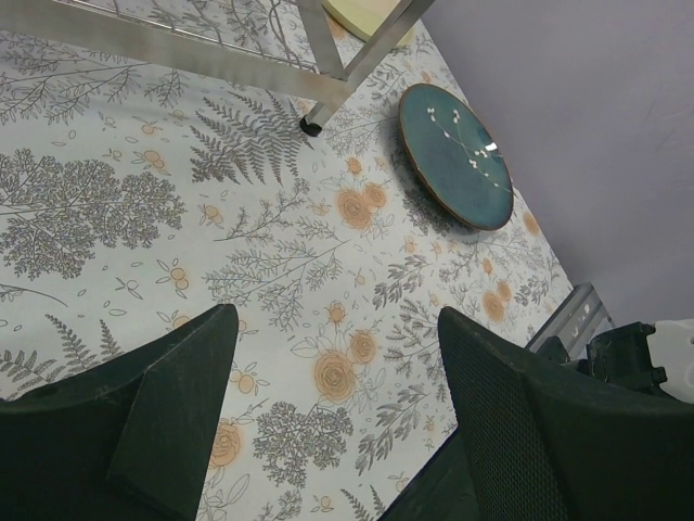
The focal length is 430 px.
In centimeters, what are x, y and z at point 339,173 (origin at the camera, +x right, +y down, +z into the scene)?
(0.1, -9.5, 44.1)

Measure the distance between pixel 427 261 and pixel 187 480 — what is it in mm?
398

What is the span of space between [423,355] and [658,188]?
1.485ft

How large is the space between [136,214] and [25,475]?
269mm

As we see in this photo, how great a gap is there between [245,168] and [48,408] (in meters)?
0.330

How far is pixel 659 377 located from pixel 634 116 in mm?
392

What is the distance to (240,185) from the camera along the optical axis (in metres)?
0.360

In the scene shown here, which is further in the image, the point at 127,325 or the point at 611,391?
the point at 127,325

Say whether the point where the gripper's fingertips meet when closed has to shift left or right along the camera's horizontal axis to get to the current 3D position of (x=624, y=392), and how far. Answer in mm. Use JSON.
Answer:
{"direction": "right", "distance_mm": 54}

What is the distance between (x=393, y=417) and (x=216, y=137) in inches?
11.20

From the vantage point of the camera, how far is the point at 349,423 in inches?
13.28

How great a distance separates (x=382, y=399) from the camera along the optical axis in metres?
0.366

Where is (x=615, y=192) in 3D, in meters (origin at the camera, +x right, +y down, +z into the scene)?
(0.413, -0.107, 0.627)

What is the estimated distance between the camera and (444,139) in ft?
1.892

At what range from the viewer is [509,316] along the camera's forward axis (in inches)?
20.92

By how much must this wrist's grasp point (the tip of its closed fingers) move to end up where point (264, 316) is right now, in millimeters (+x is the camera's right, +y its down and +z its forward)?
(-56, 22, 179)

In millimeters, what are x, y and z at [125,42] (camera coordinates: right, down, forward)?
(-138, -144, 273)

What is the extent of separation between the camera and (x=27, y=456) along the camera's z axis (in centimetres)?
5.3

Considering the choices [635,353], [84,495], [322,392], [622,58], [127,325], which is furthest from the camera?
[622,58]

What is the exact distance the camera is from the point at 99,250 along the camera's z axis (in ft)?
0.901

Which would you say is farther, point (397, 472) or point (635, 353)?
point (635, 353)

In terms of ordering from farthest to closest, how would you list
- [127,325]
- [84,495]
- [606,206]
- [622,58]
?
[606,206] > [622,58] > [127,325] > [84,495]

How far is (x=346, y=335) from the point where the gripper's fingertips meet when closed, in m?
0.223

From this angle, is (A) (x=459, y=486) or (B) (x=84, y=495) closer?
(B) (x=84, y=495)

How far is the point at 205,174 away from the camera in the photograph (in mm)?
344

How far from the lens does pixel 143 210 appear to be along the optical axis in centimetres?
30.2

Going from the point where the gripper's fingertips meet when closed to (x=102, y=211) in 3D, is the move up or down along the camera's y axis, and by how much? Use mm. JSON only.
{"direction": "up", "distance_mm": 54}
